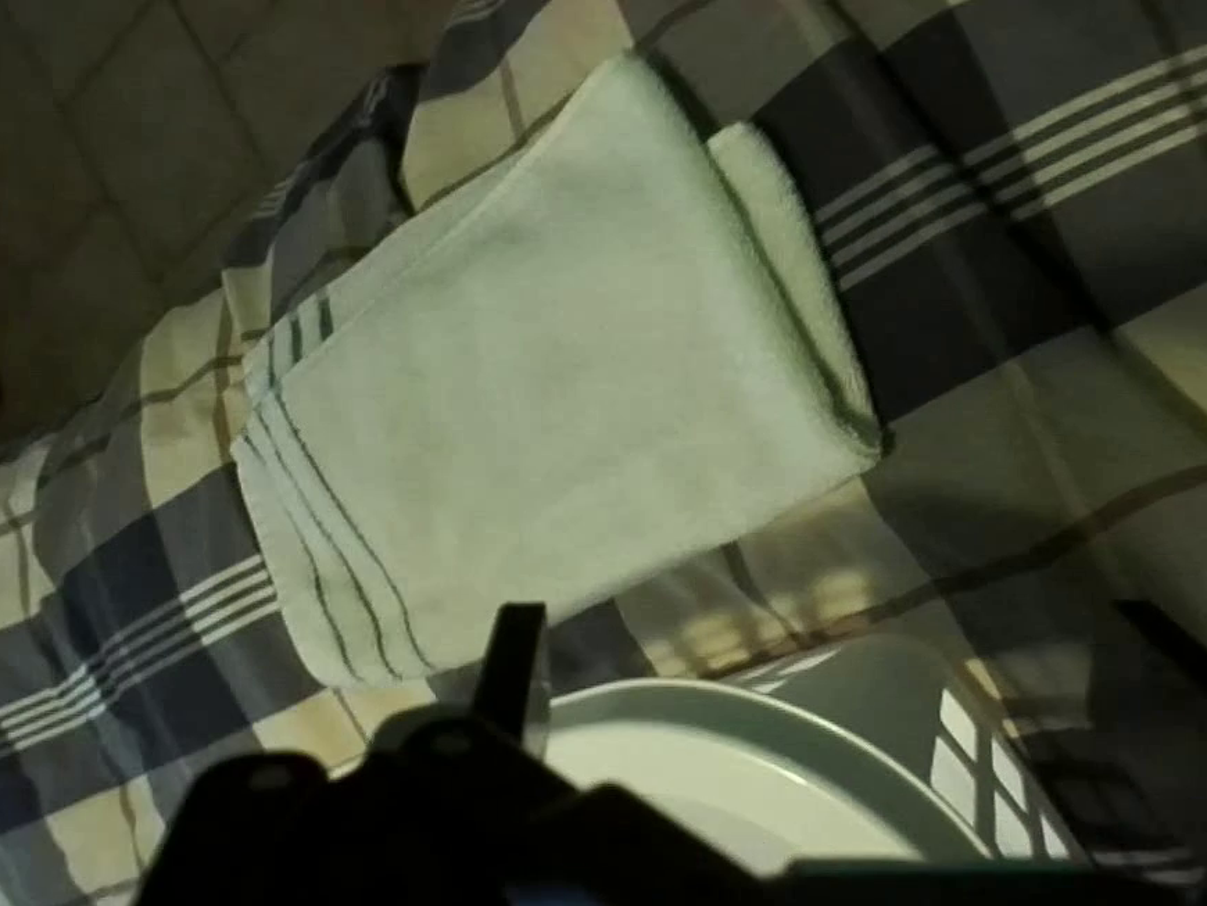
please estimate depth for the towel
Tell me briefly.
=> The distance from the camera to the towel is 50.3 cm.
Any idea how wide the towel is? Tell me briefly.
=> The real width of the towel is roughly 22.9 cm.
